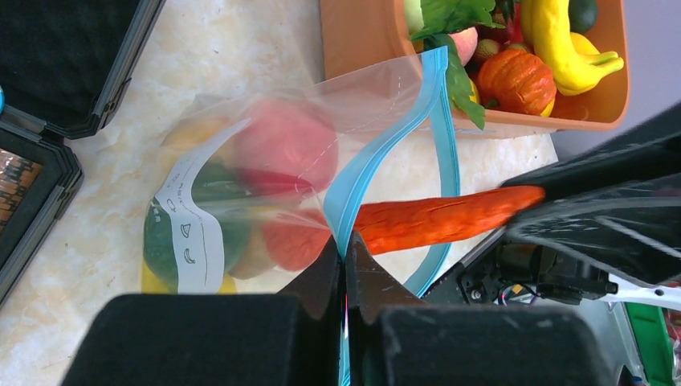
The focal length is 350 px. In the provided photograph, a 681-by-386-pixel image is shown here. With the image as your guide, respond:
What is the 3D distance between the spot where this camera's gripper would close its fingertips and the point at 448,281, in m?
0.382

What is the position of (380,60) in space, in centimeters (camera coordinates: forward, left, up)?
(27.8, -2.7, 10.6)

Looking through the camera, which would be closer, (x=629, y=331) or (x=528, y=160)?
(x=528, y=160)

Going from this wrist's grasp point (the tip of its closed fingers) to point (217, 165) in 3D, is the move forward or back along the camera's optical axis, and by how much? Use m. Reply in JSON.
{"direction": "forward", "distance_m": 0.125}

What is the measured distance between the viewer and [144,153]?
0.310 meters

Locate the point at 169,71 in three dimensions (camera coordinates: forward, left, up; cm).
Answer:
(32.5, 16.6, 11.4)

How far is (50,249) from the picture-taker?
27.3 cm

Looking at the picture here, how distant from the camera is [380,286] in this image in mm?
87

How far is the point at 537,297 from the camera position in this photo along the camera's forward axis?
1.757 ft

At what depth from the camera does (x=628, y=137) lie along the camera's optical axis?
0.152 metres

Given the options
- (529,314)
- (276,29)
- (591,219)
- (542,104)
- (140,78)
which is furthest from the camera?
(276,29)

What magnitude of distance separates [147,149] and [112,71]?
101 millimetres

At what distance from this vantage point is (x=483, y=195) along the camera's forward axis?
0.160 meters

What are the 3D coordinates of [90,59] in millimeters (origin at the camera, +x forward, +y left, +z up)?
(235, 175, 91)

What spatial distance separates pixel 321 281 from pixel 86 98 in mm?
246

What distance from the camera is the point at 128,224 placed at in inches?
11.85

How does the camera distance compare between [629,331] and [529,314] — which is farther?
[629,331]

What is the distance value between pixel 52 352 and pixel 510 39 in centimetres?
53.0

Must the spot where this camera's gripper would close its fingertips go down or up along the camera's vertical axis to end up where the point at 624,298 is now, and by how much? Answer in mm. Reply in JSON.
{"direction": "down", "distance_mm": 107}

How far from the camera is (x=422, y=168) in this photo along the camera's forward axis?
0.479m

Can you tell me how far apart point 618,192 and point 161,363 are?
0.553 feet

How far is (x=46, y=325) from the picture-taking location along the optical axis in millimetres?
269

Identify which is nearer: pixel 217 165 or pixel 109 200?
pixel 217 165

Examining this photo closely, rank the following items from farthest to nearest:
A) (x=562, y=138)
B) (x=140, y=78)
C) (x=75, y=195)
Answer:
(x=562, y=138), (x=140, y=78), (x=75, y=195)

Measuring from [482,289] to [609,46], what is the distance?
1.205ft

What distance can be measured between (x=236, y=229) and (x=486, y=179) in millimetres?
437

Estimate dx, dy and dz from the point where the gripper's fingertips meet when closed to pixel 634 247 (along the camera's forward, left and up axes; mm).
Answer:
(8, -132, -5)
